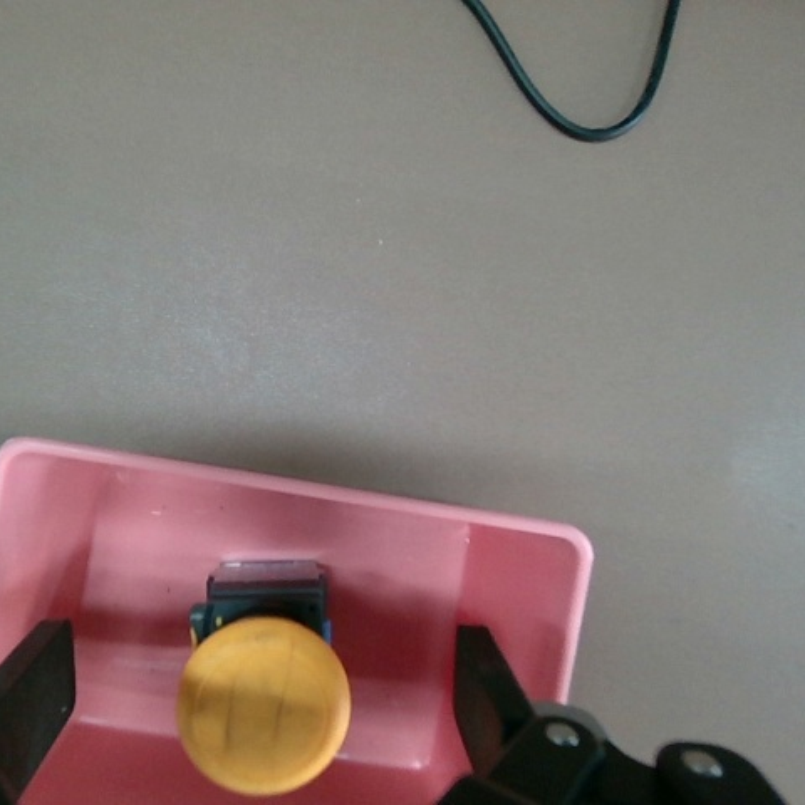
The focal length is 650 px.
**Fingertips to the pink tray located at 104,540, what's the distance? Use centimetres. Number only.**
8.0

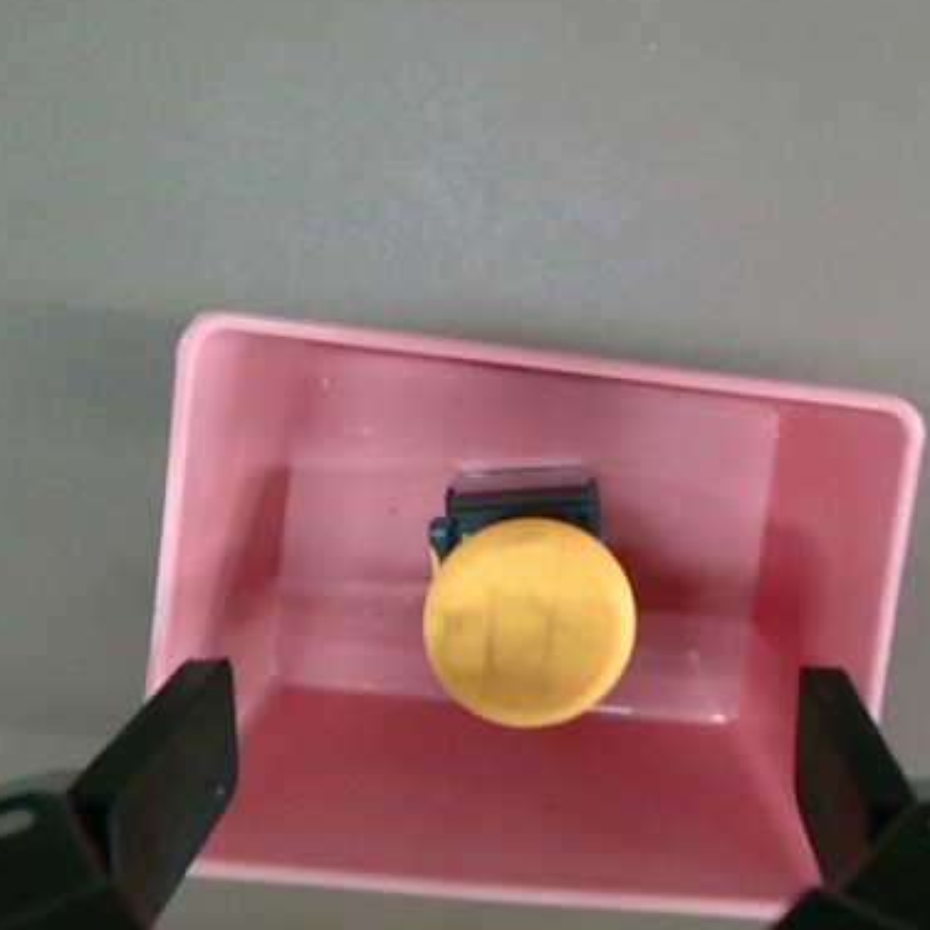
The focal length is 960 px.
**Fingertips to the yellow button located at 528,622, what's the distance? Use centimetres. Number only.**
1.3

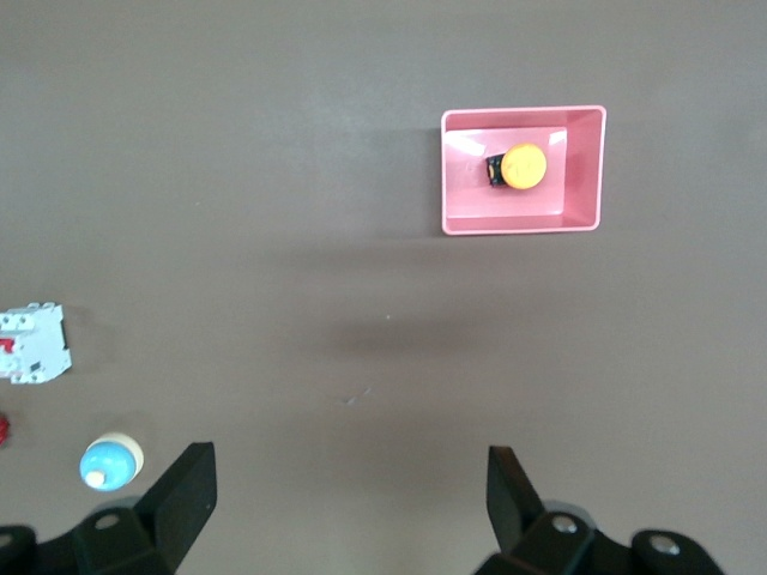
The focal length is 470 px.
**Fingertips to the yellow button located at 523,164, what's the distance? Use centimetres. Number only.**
31.7

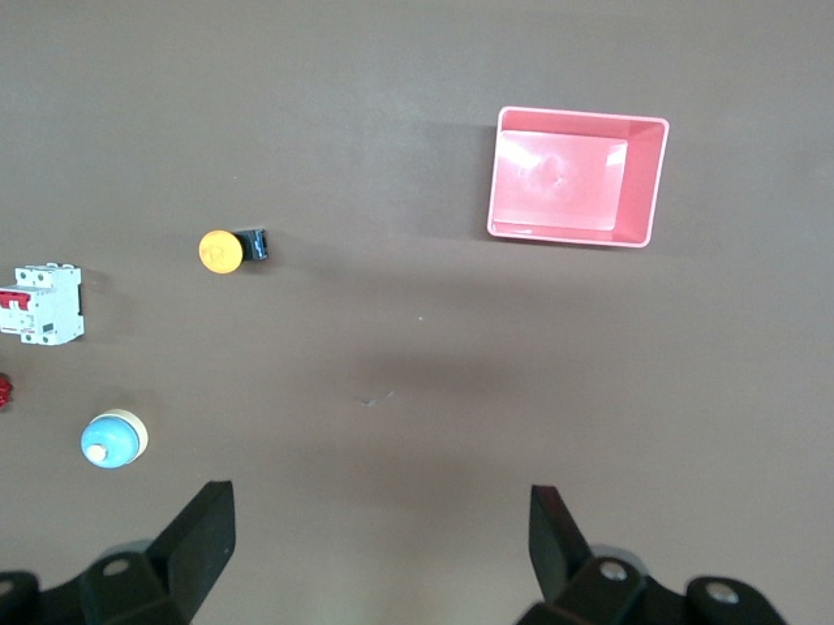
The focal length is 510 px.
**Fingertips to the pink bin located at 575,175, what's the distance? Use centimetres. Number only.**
42.1

